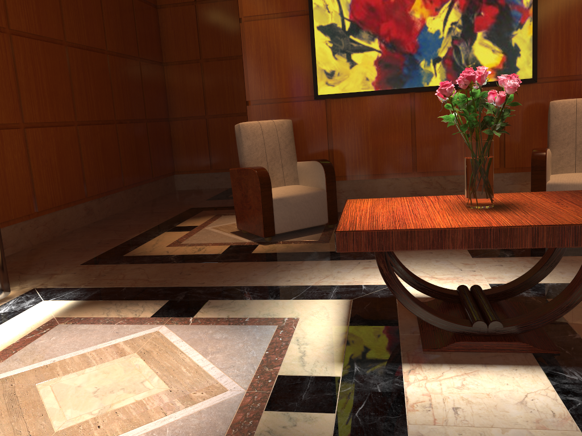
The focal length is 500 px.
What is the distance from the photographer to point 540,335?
82.4 inches

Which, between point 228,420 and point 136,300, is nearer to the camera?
point 228,420

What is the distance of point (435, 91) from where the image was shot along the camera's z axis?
15.4 feet

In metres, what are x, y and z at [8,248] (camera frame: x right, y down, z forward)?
(-2.38, 0.43, 4.24)

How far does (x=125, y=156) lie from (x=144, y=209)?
681 millimetres

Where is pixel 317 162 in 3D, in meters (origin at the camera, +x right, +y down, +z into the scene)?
(0.23, -0.30, 4.33)

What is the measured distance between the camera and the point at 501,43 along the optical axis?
176 inches

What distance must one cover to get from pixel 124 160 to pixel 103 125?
1.88ft

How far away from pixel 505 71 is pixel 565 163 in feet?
3.26

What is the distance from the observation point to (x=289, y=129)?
15.0 ft

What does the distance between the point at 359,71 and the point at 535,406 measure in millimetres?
3613

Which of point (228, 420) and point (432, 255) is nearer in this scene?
point (228, 420)

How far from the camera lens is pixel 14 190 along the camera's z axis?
4.28 metres

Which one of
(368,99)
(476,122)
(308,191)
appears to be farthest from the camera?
(368,99)

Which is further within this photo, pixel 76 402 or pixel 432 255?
pixel 432 255

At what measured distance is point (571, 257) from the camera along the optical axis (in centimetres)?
312

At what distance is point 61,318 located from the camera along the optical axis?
8.84ft

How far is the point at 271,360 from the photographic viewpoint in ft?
6.76

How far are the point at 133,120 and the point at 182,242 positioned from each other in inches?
110

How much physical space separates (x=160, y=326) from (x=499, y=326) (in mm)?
1561

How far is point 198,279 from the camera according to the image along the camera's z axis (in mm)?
3216

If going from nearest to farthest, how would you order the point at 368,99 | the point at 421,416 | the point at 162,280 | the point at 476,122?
the point at 421,416 → the point at 476,122 → the point at 162,280 → the point at 368,99

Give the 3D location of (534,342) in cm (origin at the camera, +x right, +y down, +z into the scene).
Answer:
(98, 58, 202)
